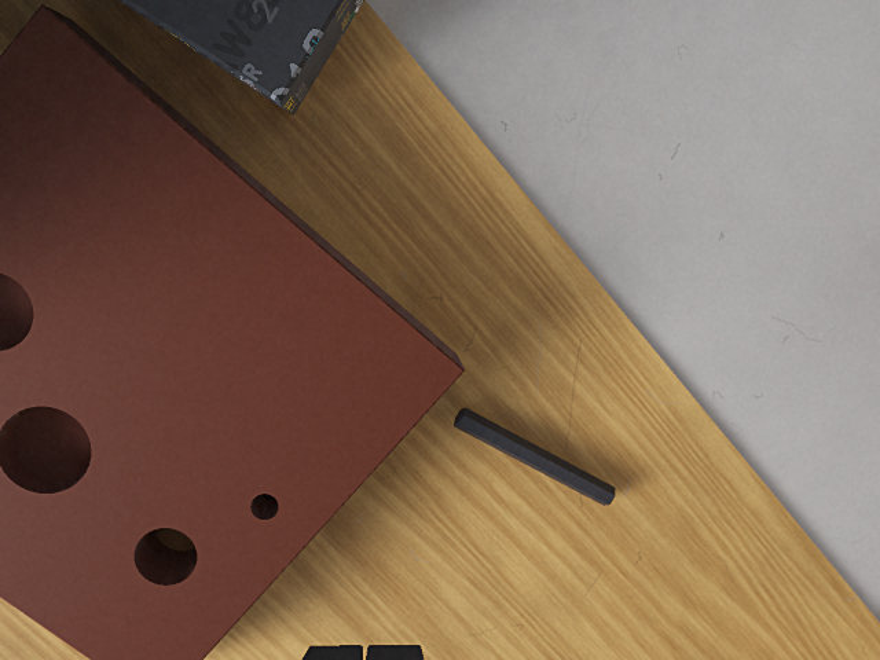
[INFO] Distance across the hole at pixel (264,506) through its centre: 0.6 centimeters
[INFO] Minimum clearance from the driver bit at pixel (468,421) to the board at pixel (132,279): 1.0 centimeters
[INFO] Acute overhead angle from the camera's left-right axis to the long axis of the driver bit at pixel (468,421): 30°
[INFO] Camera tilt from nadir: 12°
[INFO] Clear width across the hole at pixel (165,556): 1.4 centimeters
